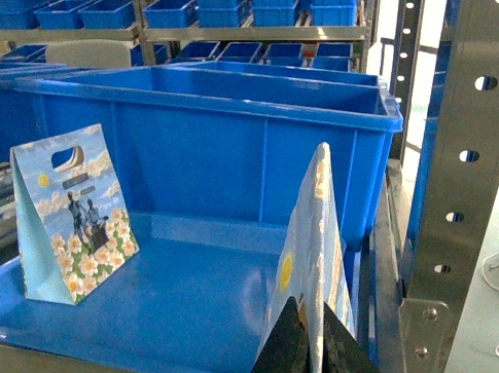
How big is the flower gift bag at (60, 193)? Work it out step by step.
True span ≈ 15.3 cm
Endpoints: (45, 138), (88, 294)
Span in the image = sqrt((88 - 45)^2 + (294 - 138)^2) = 162 px
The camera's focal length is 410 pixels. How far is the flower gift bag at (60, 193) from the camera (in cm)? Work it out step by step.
Depth = focal length * true span / span in the image = 410 * 15.3 / 162 = 38.7 cm
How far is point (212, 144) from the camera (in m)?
0.48
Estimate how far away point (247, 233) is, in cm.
50.6
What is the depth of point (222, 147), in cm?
48.2
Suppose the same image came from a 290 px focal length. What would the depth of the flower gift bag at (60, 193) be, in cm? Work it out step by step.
Depth = focal length * true span / span in the image = 290 * 15.3 / 162 = 27.4 cm
